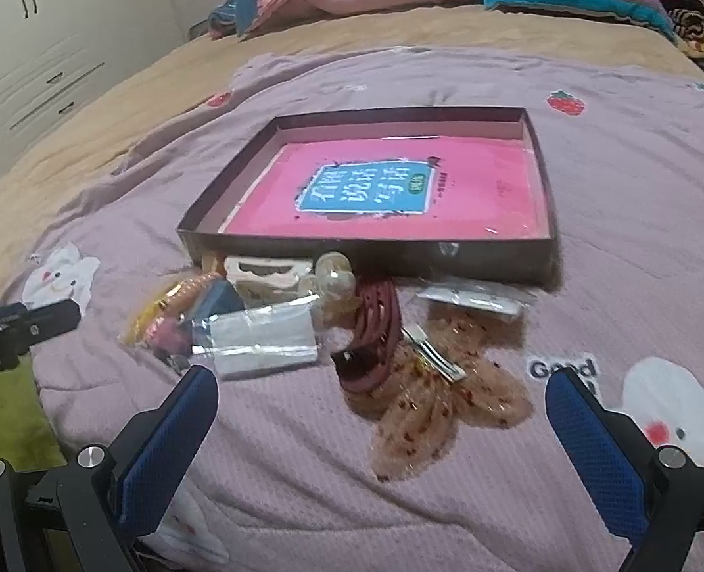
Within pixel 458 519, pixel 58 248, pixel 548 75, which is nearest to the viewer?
pixel 458 519

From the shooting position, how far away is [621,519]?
6.2 centimetres

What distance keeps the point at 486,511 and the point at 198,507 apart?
0.184m

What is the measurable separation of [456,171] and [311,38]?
90.0 cm

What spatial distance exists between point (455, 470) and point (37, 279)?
0.503 m

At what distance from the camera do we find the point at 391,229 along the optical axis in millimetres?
332

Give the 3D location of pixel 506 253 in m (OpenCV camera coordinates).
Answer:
(0.103, -0.021, 0.254)

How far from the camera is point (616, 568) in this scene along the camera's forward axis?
140mm

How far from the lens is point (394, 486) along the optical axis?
193mm

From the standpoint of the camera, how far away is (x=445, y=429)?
0.651 ft

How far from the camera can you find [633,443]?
0.069 meters

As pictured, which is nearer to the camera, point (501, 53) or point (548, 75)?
point (548, 75)

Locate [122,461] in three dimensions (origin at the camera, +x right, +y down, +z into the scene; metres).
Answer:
(-0.050, 0.039, 0.072)

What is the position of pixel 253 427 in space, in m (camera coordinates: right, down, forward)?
(-0.061, 0.087, 0.232)

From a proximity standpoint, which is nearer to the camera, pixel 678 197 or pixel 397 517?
pixel 397 517

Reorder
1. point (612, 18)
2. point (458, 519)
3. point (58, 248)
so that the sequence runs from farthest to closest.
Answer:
point (612, 18), point (58, 248), point (458, 519)

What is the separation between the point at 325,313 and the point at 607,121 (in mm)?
425

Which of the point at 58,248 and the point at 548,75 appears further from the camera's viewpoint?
the point at 548,75

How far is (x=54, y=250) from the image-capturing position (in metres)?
0.424

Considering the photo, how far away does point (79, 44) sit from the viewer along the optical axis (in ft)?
5.491

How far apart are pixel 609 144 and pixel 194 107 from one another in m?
0.747

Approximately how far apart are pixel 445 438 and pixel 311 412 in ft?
0.261

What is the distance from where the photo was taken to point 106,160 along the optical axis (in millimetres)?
647
